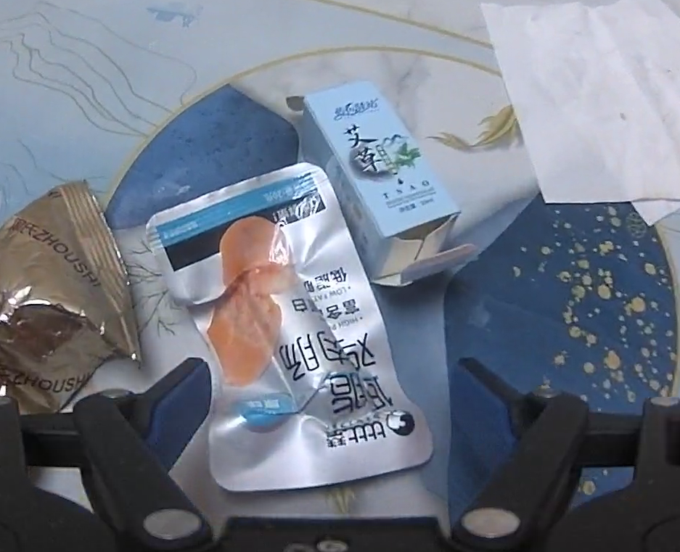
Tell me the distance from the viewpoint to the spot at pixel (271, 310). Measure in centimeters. About 17.9 cm.
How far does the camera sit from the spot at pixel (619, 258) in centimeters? The depth is 21.0 cm.
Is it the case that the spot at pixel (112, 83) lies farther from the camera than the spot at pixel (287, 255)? Yep.
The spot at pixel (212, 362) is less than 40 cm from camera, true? Yep.
